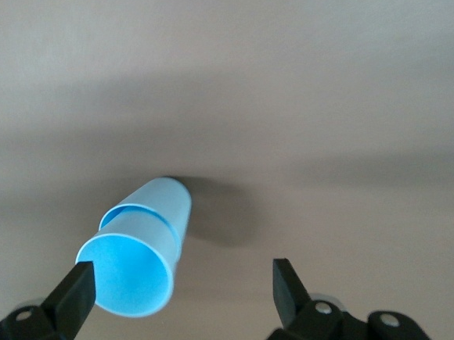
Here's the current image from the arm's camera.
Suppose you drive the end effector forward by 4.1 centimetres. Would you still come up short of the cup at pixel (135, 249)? Yes.
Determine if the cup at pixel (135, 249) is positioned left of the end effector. Yes.
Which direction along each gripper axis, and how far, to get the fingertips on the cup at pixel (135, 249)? Left: 5.1 centimetres; down: 3.8 centimetres; forward: 10.2 centimetres.
